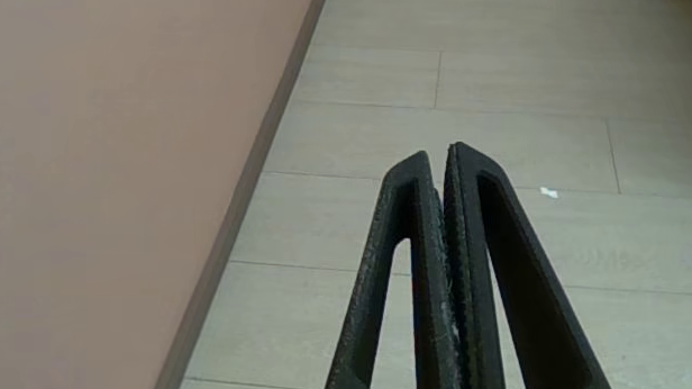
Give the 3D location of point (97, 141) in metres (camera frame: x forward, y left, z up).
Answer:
(0.640, 0.214, 0.046)

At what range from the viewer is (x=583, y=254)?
98.5cm

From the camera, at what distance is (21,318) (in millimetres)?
540

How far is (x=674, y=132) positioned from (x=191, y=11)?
799mm

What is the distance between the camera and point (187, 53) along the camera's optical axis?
841 mm

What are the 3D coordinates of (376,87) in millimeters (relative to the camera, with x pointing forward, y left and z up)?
(1315, -58, 192)

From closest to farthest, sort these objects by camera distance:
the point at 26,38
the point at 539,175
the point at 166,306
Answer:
the point at 26,38 < the point at 166,306 < the point at 539,175

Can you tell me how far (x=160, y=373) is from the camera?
2.640 ft

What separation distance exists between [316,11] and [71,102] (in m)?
0.977

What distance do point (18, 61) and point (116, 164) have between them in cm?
17.3

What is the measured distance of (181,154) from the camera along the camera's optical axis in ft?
2.762

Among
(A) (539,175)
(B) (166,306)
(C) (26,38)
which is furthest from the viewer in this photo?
(A) (539,175)

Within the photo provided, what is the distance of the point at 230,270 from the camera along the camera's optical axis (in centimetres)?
100.3

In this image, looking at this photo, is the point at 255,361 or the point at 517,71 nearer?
the point at 255,361

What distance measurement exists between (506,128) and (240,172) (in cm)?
44.7

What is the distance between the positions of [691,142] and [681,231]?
0.216 meters

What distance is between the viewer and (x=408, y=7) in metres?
1.536

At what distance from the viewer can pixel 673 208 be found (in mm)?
1042

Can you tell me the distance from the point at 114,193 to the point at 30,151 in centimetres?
13.9

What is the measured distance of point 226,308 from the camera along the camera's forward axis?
37.64 inches

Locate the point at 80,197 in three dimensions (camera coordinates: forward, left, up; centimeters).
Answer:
(61.4, 21.9, -0.3)

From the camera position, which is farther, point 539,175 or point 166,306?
point 539,175
